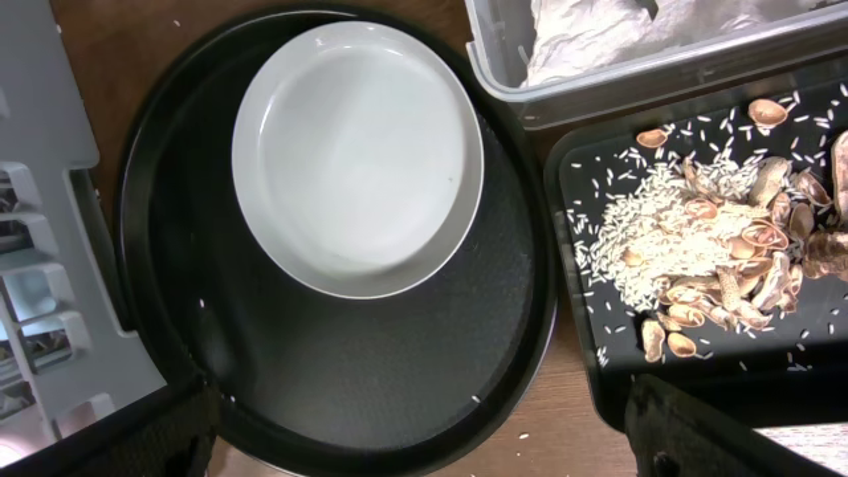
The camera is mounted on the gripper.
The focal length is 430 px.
What's the hand-relative offset to the tub @ (636,73), in m? Format: JSON Use signs: + is left and down and forward.

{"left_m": -0.124, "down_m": -0.055, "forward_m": 0.193}

what's the forward distance to the plate @ (357,151) from the fingertips along the approach axis
Give it in m. Format: JSON

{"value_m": 0.240}

Estimate the left/right move needed to align the gripper with the plate @ (357,151). Give it in m. Format: JSON Count left as positive.

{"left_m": 0.048}

Determine whether the scraps @ (702,252) is within 0.099 m of the end-effector fingertips. Format: JSON

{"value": false}

